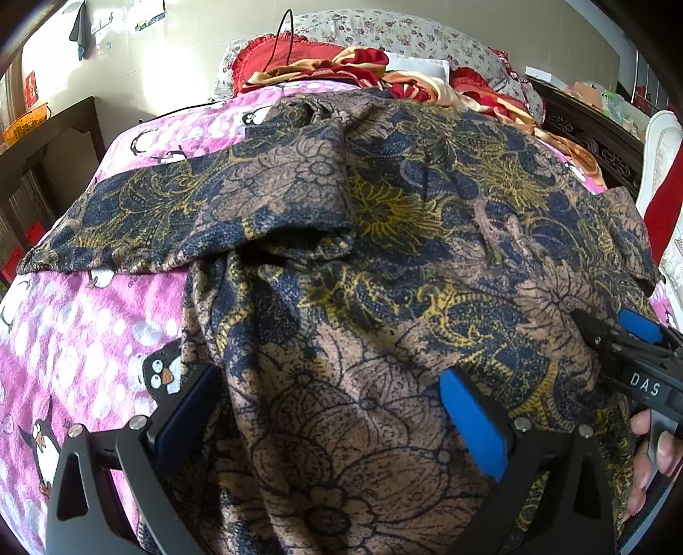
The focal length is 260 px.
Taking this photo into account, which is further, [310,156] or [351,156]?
[351,156]

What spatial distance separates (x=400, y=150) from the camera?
21.2 centimetres

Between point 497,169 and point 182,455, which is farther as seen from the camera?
point 497,169

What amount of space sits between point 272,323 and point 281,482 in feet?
0.221

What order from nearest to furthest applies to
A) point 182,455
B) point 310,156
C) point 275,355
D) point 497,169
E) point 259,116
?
point 182,455 → point 275,355 → point 310,156 → point 497,169 → point 259,116

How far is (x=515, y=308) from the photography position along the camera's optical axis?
0.362 ft

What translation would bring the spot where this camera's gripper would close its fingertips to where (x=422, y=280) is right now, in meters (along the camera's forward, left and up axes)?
(0.001, -0.049, 0.040)

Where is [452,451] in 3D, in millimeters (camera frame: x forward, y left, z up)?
(81, -48, -63)

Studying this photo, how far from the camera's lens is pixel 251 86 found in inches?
11.55

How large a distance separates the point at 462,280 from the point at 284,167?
125mm

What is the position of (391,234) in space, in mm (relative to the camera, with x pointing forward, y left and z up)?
(157, -38, 36)

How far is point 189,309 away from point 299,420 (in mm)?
73

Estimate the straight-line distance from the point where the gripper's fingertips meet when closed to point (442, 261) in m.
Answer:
0.087

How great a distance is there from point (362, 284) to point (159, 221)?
0.146 metres

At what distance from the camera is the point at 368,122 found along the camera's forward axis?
0.746 feet

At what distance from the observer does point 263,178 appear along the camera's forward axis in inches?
5.67

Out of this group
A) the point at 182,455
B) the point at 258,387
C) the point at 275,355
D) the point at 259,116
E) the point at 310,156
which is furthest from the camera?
the point at 259,116

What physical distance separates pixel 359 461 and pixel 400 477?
0.017 metres

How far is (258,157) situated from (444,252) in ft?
0.474

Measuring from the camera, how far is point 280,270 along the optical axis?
0.122 metres

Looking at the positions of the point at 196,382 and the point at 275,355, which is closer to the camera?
the point at 196,382

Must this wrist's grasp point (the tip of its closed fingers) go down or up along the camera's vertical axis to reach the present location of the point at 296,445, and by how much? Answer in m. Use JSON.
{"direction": "down", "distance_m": 0.023}

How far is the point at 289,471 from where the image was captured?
7.9cm

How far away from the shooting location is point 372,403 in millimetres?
95

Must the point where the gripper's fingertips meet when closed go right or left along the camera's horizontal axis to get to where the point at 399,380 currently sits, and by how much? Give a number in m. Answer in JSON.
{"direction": "right", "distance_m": 0.028}

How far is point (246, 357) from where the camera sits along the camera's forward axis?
9.3 cm

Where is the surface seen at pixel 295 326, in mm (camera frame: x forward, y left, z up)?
(114, 16, -16)
